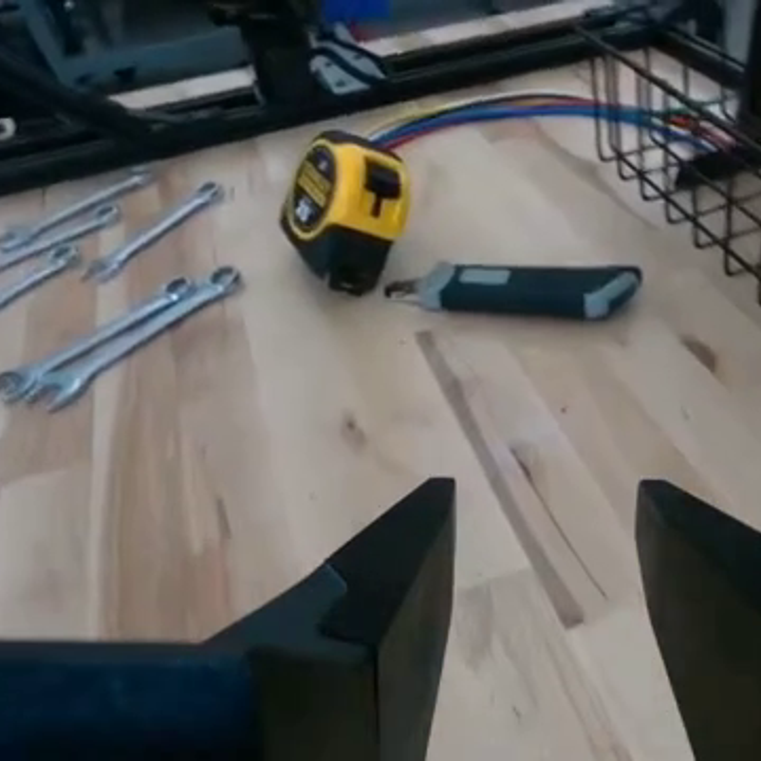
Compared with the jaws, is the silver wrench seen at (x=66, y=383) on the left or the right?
My answer: left.
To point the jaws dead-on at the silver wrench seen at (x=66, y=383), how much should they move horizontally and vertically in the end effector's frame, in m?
Move the gripper 0.25 m left and 0.08 m down.
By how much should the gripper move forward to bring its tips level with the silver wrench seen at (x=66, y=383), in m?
0.26 m or so.
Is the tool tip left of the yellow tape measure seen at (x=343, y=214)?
no
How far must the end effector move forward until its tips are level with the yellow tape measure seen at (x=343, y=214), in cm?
About 30 cm.
